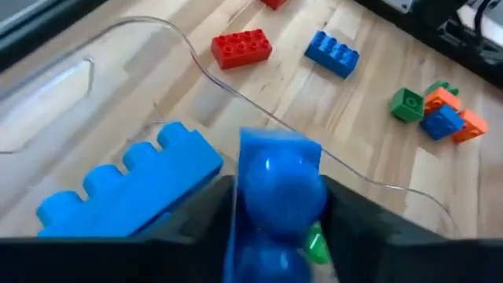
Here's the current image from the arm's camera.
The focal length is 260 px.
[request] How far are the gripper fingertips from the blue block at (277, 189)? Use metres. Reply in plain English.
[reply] It's 0.027 m.
